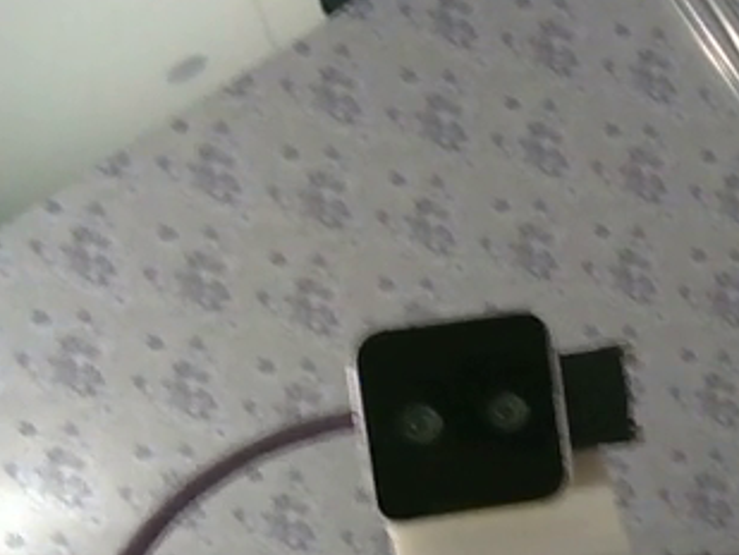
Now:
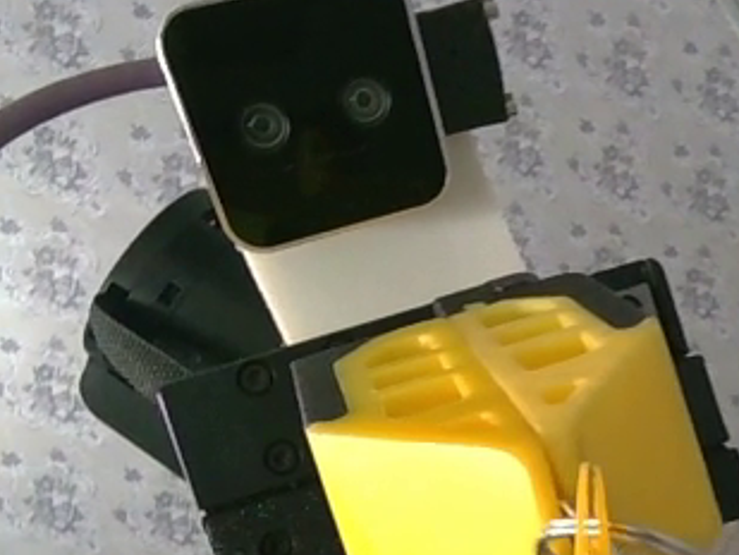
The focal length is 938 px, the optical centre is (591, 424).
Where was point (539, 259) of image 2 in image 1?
[640, 485]
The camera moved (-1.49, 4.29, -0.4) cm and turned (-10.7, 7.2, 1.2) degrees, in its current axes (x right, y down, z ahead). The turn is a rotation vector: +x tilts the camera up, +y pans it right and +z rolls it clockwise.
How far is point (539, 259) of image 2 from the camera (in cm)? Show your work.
Same point in image 1: (640, 485)
Lens distortion: small
Corrected for the turn = (640, 485) rotated by (10.7, -7.2, -1.2) degrees = (521, 309)
Shift in y = 309 - 259 = 50 px
Pixels from centre = 309 - 424 = -115 px
Depth = (focal length * move down - pixels from centre * move ahead) / shift = (938 * 4.29 - (-115) * (-0.4)) / 50 = (4024.02 - 46) / 50 = 3978.02 / 50 = 79.6 cm
